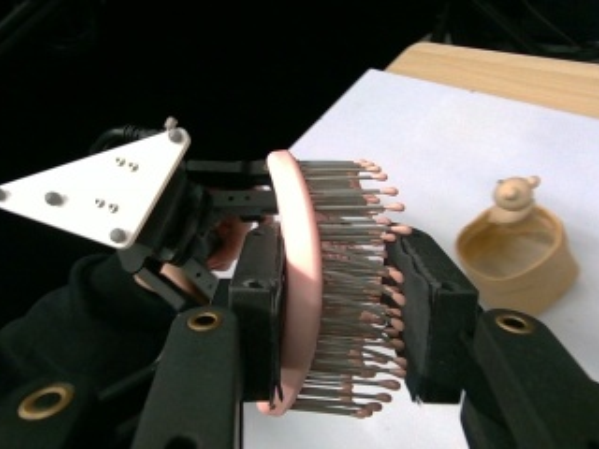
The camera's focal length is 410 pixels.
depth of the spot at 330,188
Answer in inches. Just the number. 4.6
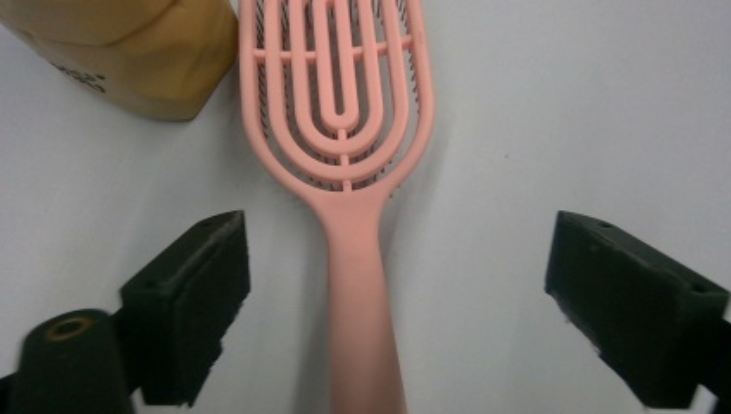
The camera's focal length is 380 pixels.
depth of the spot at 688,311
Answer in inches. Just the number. 2.4
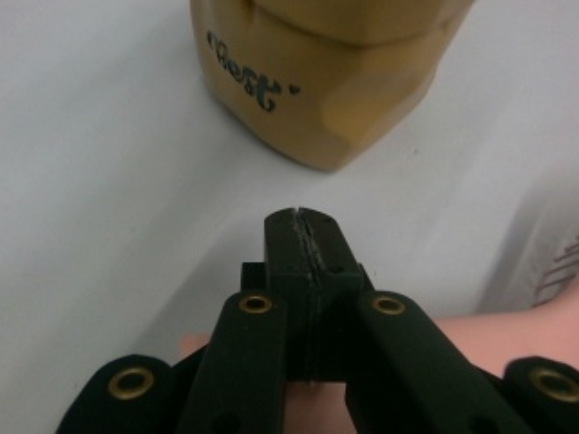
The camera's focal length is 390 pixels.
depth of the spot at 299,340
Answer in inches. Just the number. 3.1
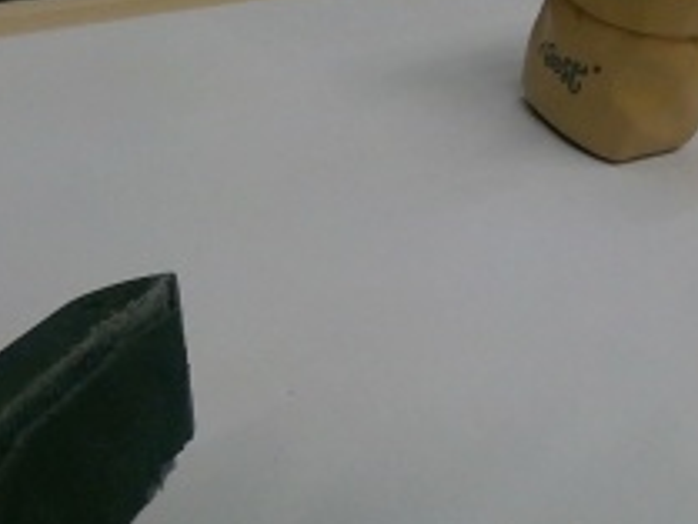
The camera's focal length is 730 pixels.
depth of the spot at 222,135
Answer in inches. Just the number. 12.0
